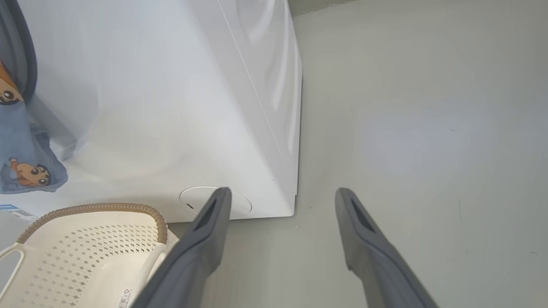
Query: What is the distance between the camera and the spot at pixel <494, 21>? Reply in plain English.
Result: It's 59.3 cm away.
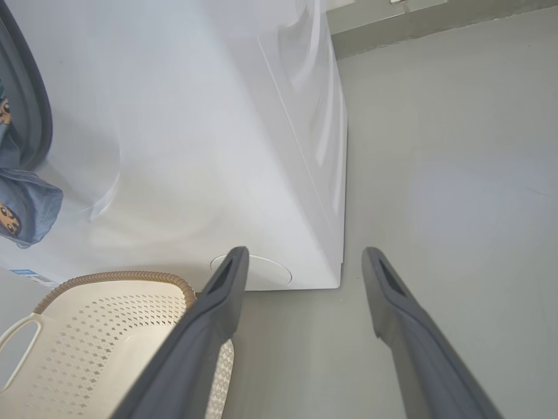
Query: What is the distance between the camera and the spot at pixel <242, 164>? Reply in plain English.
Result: It's 21.8 cm away.
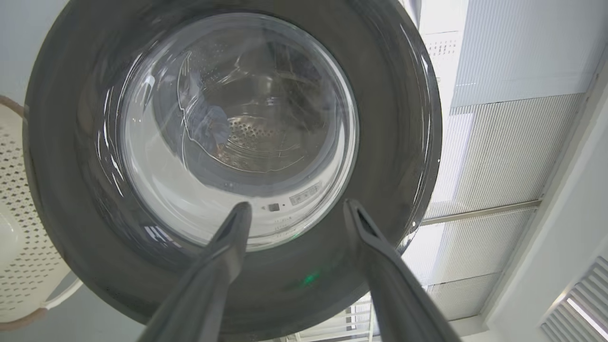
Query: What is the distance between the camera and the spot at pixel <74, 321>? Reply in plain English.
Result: It's 45.8 cm away.
